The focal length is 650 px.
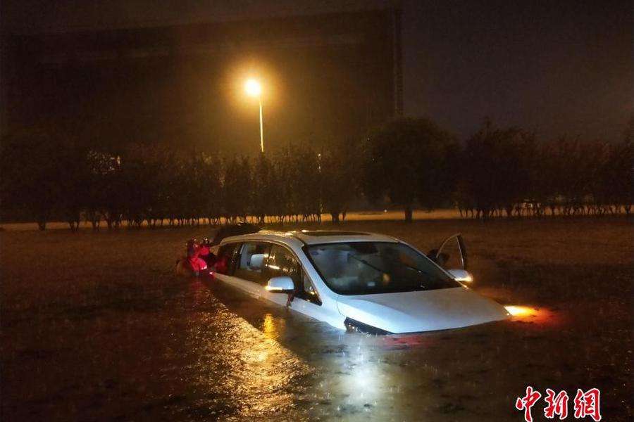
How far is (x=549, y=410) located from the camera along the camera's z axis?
4195 millimetres

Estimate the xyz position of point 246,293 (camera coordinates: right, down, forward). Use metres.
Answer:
(-0.81, 0.96, 7.50)

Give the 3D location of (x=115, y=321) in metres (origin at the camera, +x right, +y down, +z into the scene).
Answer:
(-2.48, 1.37, 7.97)

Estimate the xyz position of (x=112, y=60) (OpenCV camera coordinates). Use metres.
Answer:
(-18.08, -13.35, 57.12)

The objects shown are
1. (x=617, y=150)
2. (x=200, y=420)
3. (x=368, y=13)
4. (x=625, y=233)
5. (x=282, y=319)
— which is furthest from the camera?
(x=368, y=13)

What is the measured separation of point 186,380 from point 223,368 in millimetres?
372

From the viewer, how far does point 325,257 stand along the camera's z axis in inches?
259

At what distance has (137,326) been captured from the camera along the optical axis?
7.56 meters

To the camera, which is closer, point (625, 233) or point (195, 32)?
point (625, 233)

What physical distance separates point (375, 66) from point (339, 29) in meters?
4.31

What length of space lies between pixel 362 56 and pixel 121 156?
2630 centimetres

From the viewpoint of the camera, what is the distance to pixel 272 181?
116 ft

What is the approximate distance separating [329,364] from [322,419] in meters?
1.18

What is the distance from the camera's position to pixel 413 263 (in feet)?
22.5

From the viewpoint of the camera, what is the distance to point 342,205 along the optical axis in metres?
36.2

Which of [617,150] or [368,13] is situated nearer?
[617,150]

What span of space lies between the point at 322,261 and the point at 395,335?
154cm

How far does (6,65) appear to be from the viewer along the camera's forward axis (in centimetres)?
5416

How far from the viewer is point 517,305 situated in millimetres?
8141

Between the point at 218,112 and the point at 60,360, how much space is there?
51.4m

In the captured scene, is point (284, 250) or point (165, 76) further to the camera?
point (165, 76)

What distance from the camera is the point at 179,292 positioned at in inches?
382

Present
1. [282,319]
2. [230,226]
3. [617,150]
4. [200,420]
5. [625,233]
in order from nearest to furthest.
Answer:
[200,420], [282,319], [230,226], [625,233], [617,150]
